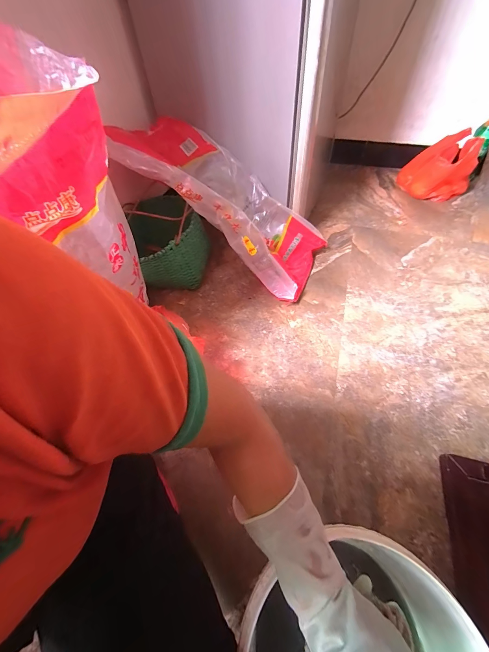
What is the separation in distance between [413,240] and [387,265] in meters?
0.214

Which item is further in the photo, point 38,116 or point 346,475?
point 346,475

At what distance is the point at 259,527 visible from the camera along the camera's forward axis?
0.251 m

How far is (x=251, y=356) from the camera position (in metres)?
0.779

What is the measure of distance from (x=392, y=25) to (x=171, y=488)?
1716 mm

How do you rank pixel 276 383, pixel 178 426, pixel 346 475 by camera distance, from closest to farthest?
pixel 178 426, pixel 346 475, pixel 276 383

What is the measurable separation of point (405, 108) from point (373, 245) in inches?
29.49

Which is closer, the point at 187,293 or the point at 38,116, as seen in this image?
the point at 38,116

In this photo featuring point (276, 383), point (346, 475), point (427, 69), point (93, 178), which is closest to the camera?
point (93, 178)

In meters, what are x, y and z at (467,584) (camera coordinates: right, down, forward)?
(0.419, 0.484, 0.498)

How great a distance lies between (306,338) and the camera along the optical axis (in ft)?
2.643

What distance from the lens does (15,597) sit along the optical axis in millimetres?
177

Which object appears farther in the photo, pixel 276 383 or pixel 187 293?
pixel 187 293

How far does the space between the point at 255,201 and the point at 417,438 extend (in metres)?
0.873

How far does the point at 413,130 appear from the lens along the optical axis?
127.2cm

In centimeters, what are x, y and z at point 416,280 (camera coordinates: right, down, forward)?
(60.7, -15.9, 92.7)

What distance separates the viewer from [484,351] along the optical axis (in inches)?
29.78

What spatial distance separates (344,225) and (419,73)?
714mm

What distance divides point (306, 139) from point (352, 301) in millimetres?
539

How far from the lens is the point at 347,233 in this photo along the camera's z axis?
110.3 centimetres

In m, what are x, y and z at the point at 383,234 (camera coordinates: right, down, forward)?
(0.578, -0.380, 1.093)

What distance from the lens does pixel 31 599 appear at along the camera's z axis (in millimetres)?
197

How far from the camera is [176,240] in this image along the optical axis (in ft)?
2.537
